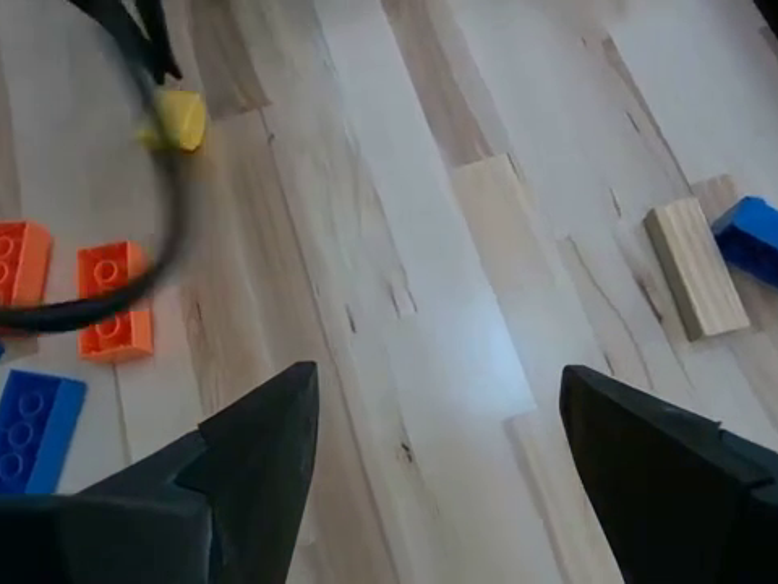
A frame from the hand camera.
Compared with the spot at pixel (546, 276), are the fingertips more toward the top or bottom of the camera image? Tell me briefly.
The fingertips are closer to the bottom edge than the spot at pixel (546, 276).
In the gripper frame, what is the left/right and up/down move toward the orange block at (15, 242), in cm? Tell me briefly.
You'd move 23.4 cm left and 2.2 cm down.
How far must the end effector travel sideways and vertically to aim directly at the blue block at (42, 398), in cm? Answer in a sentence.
You point straight at the blue block at (42, 398) after moving 19.9 cm left and 9.3 cm down.
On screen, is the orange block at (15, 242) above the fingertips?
Yes.
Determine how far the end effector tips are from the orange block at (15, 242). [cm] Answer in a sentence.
The straight-line distance between the gripper tips and the orange block at (15, 242) is 30.9 cm.
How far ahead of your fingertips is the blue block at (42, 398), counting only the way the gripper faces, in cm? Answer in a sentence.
For the fingertips to be even with the blue block at (42, 398), the arm must advance 14.5 cm.
